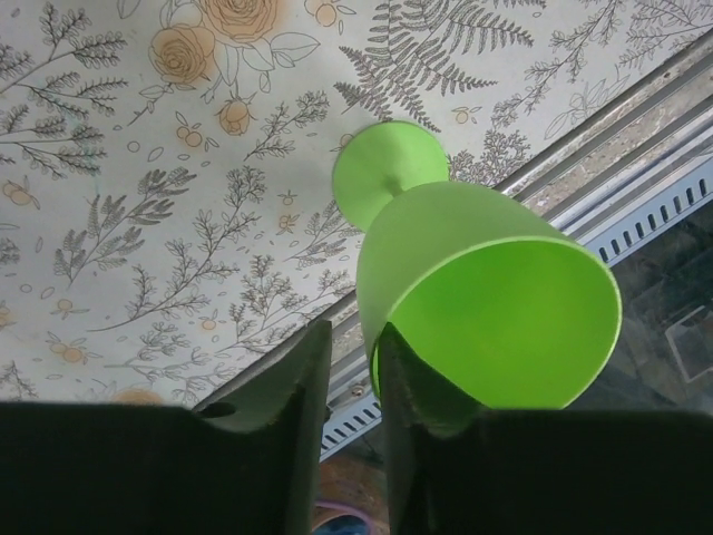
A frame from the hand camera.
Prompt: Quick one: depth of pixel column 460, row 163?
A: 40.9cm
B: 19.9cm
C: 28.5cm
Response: C

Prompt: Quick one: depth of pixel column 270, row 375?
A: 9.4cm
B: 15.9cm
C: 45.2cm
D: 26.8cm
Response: A

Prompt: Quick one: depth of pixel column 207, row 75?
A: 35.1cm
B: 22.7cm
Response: B

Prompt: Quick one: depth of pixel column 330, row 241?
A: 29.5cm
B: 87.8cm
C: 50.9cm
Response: A

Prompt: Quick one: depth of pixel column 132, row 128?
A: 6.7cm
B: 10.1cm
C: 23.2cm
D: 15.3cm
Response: C

